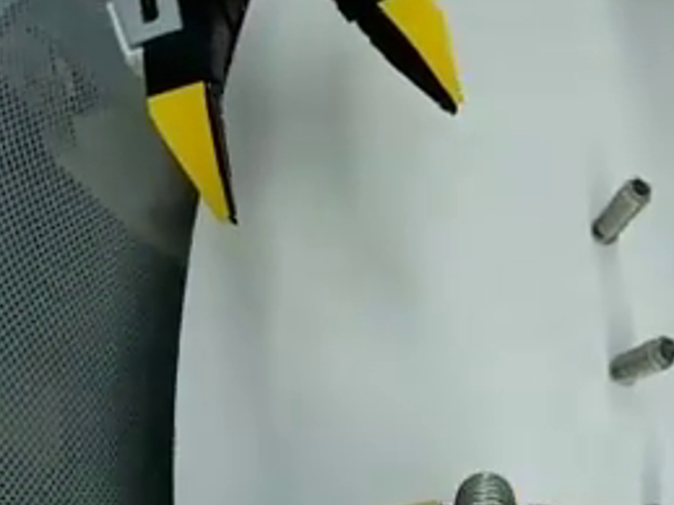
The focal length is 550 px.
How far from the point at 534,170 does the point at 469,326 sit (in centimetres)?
10.4

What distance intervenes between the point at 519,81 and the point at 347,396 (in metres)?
0.224

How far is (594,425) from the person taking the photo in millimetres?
252

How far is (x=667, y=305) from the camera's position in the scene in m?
0.269

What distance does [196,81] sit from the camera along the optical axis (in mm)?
175

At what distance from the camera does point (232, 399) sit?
0.281 m

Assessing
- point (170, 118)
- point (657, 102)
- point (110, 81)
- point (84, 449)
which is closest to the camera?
point (170, 118)

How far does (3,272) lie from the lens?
23.1 cm

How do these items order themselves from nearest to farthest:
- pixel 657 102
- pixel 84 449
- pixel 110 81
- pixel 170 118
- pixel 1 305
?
pixel 170 118, pixel 1 305, pixel 84 449, pixel 110 81, pixel 657 102

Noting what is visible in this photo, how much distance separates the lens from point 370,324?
287 mm

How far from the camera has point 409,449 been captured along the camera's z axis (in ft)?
0.856

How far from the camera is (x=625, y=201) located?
0.802ft

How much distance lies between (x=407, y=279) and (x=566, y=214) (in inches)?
3.95

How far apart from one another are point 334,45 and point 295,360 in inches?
8.26

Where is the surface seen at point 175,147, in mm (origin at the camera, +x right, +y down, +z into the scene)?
(-54, -34, 175)

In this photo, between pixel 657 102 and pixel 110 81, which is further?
pixel 657 102

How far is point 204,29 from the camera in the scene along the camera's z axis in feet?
0.591

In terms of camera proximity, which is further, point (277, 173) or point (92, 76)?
point (277, 173)

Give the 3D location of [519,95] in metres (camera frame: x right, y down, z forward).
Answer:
(0.113, -0.103, 0.329)

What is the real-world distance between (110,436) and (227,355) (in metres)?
0.082

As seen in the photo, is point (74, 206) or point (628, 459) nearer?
point (628, 459)

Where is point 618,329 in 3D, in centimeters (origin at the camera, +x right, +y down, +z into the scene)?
(15.1, 4.2, 26.9)

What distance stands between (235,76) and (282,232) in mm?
122
